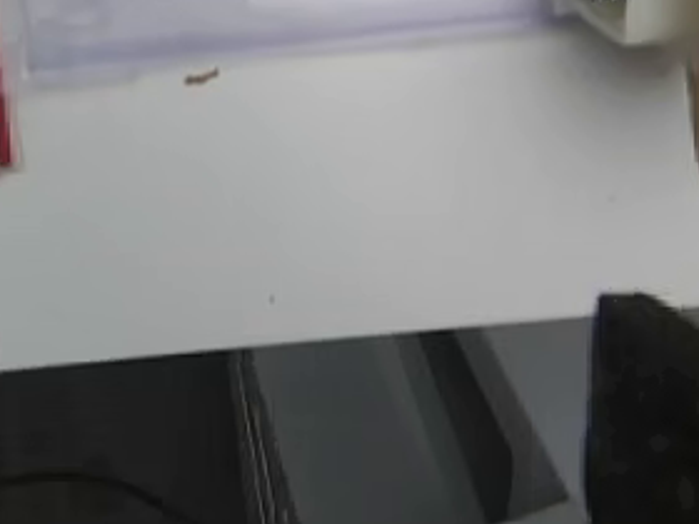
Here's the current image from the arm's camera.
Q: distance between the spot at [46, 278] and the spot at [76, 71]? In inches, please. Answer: 1.8
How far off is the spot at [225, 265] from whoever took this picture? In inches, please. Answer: 10.4
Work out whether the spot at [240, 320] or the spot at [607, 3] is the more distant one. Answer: spot at [240, 320]
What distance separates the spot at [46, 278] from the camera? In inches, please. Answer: 10.2
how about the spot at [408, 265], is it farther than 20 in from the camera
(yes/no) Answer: no
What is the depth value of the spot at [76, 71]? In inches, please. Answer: 9.4
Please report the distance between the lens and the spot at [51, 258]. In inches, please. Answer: 10.1
